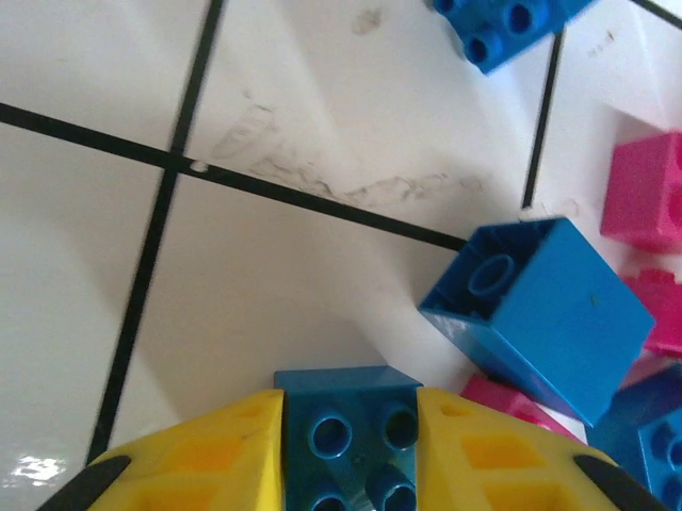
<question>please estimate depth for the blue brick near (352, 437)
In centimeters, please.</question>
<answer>8.5 cm</answer>
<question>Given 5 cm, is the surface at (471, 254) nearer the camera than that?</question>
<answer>Nope</answer>
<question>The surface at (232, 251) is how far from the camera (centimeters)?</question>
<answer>10.2 cm</answer>
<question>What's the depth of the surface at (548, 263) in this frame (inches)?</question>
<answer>3.6 in</answer>
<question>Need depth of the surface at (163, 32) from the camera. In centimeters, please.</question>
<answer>9.7 cm</answer>
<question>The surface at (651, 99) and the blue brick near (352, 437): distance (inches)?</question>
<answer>6.0 in</answer>
